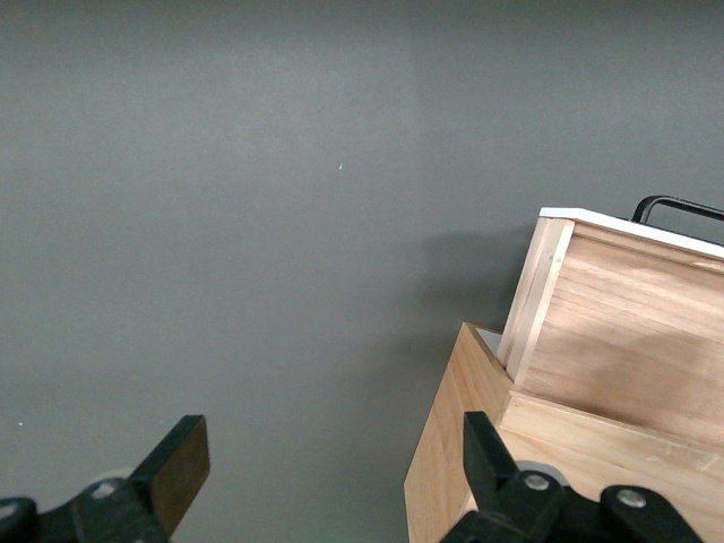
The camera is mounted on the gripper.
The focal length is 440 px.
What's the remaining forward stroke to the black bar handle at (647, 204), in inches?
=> 9.7 in
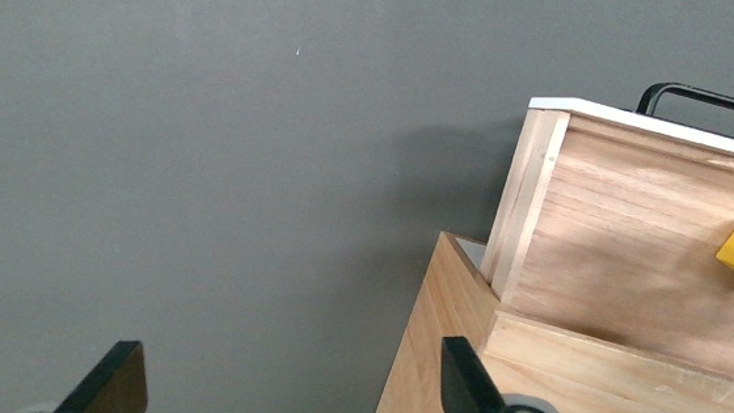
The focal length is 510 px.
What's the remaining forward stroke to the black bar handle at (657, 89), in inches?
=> 9.6 in
